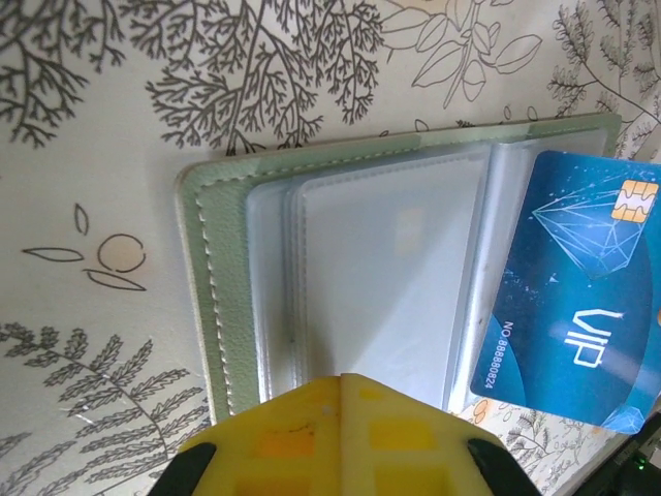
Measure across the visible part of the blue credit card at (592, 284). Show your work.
Real size ~ 8.1 cm
Endpoints: (558, 414), (625, 161)
Size in pixels = sqrt((625 - 558)**2 + (414 - 161)**2) = 262 px
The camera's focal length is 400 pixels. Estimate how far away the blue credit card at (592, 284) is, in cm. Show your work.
Distance from the camera = focal length * real size / size in pixels = 400 * 8.1 / 262 = 12.4 cm
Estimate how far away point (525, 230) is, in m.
0.123
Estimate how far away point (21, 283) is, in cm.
6.2
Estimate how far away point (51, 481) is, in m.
0.076
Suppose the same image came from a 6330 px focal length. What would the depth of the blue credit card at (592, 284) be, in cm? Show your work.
Distance from the camera = focal length * real size / size in pixels = 6330 * 8.1 / 262 = 195.7 cm
